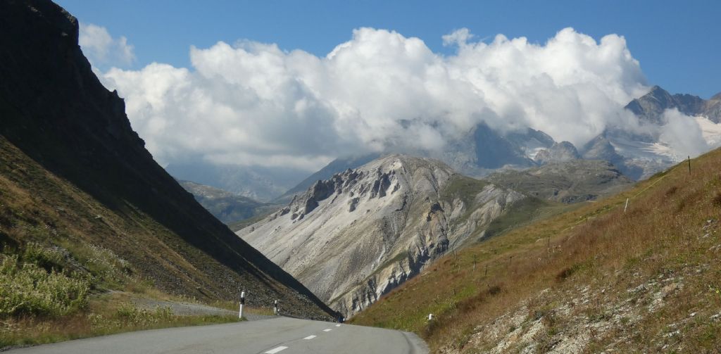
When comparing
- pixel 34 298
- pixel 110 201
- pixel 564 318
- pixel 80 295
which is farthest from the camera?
pixel 110 201

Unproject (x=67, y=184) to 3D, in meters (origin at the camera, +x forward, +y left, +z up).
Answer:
(66.25, 39.13, -1.03)

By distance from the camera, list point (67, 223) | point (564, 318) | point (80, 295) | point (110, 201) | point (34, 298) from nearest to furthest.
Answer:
point (564, 318)
point (34, 298)
point (80, 295)
point (67, 223)
point (110, 201)

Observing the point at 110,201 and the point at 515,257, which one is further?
the point at 110,201

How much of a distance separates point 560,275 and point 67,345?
16.2 metres

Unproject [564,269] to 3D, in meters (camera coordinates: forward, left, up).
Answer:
(19.09, -7.84, -3.55)

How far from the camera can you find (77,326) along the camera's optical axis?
14.9m

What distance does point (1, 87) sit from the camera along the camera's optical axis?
245 ft

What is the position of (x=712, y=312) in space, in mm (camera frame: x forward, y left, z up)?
(9016, -6387, -2455)

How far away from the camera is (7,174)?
53.2m

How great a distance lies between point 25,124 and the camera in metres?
72.5

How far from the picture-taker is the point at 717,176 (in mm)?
20500

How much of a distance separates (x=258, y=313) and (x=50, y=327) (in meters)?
18.3

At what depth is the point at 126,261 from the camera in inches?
1966

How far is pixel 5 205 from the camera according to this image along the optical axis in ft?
119

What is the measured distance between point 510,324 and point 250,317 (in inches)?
621

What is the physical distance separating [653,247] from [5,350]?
56.2ft

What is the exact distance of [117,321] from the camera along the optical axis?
1761 centimetres

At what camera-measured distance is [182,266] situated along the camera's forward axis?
216 feet

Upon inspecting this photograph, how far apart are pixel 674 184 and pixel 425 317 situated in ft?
54.1

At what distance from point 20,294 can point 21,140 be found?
64313mm

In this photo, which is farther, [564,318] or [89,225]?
[89,225]

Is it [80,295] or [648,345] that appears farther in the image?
[80,295]
